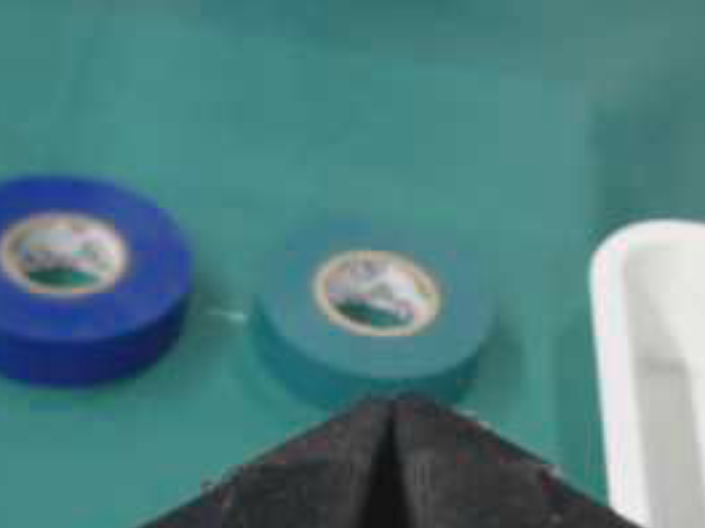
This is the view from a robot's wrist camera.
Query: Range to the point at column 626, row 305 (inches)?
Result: The point at column 626, row 305 appears at a camera distance of 20.8in.
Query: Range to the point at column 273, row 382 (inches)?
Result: The point at column 273, row 382 appears at a camera distance of 20.0in.
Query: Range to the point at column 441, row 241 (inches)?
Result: The point at column 441, row 241 appears at a camera distance of 21.4in.
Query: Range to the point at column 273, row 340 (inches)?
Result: The point at column 273, row 340 appears at a camera distance of 19.8in.
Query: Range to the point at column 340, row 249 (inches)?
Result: The point at column 340, row 249 appears at a camera distance of 20.9in.
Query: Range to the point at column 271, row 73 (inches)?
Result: The point at column 271, row 73 appears at a camera distance of 24.8in.
